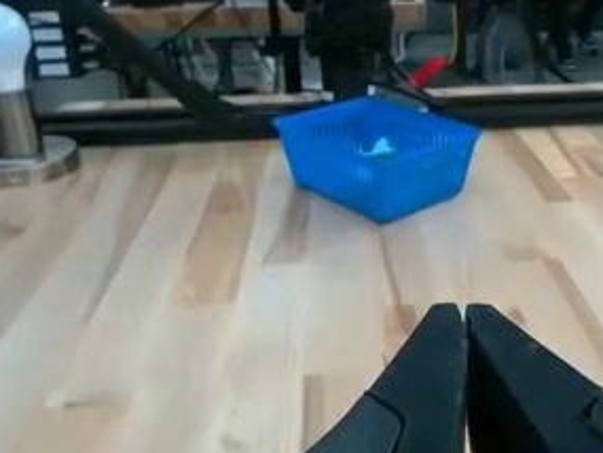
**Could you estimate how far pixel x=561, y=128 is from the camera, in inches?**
Estimated at 28.2 in.

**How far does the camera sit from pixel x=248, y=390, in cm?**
36.6 cm.

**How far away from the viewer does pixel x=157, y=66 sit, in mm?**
Estimated at 720 mm.

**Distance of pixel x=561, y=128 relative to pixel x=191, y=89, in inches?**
Just about 15.5 in.

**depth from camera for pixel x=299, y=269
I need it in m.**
Estimated at 0.479 m.

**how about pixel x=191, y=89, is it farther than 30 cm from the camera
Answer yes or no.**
yes

